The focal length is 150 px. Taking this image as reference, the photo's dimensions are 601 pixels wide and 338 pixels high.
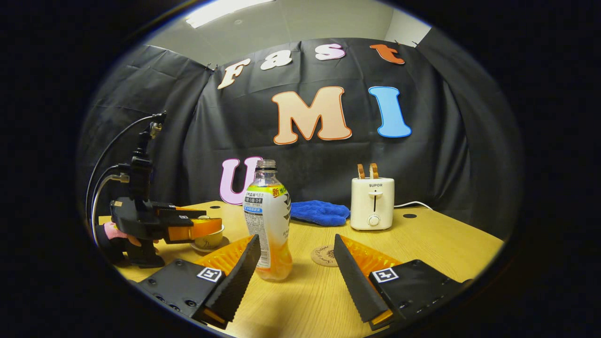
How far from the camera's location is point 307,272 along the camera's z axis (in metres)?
0.217

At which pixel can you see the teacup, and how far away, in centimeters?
[210,240], 26.0 centimeters

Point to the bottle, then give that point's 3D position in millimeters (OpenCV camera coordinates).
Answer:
(268, 221), at (-39, 65, 168)

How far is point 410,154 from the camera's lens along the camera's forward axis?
1.788 feet

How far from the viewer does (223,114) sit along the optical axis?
3.072 ft

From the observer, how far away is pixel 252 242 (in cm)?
12.1

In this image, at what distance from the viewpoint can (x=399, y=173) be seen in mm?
569

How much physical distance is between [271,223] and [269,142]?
2.270 ft

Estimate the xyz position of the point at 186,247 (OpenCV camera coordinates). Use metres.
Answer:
(-0.289, 0.212, 0.250)

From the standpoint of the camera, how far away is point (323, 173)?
0.703 m

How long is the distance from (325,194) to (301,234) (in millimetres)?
326

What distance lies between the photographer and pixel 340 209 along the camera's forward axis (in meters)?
0.534

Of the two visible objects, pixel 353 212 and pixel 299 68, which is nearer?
pixel 353 212

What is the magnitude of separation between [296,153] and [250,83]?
715 mm

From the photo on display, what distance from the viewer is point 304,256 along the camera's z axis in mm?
279

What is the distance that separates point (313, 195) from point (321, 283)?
21.70 inches

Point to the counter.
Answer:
(437, 243)

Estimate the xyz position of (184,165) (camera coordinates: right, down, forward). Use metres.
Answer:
(-0.932, -0.062, 0.946)
